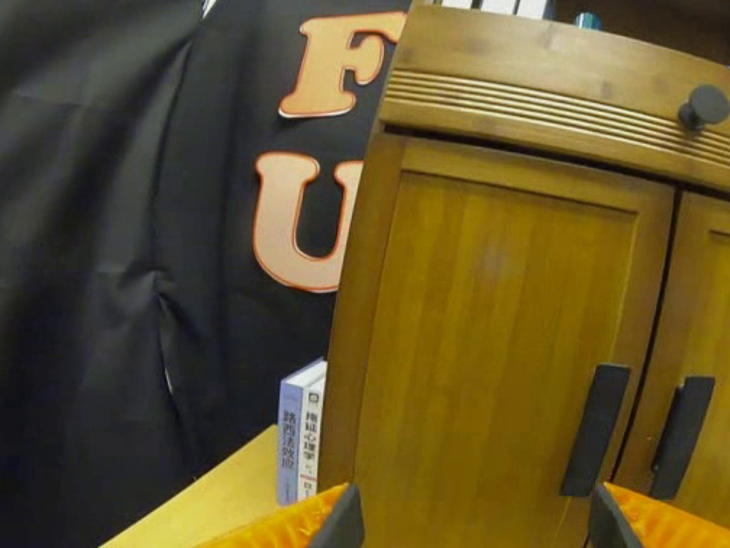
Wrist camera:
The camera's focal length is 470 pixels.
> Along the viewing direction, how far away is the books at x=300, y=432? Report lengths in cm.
Somewhere near 65.5cm.
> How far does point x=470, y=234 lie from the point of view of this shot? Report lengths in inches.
I'd say 15.0in.
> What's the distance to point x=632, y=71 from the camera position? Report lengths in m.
0.332m from the camera.
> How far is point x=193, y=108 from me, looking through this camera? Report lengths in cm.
Estimated at 105.9cm.
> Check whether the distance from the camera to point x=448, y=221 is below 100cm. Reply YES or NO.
YES
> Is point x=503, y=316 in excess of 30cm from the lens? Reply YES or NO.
YES
